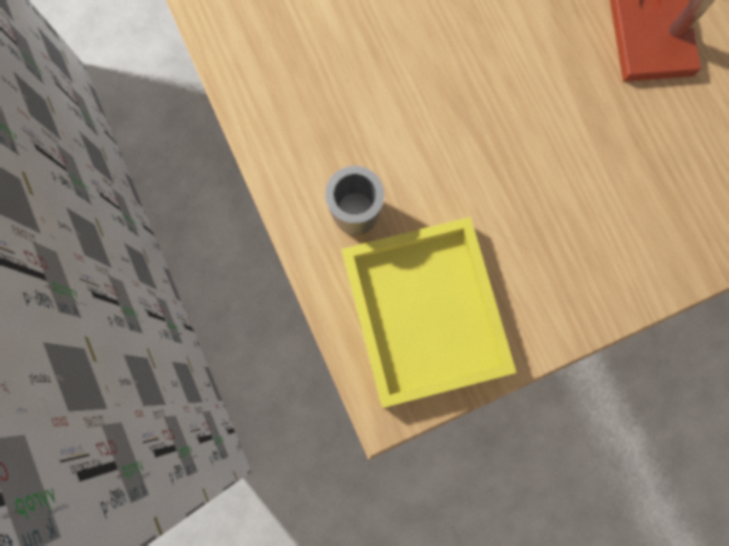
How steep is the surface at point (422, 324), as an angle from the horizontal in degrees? 0
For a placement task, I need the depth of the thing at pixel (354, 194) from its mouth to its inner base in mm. 31
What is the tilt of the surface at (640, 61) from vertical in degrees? 90
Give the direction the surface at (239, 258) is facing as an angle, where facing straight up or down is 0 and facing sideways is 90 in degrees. 0
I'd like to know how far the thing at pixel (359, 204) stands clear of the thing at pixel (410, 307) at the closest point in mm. 8
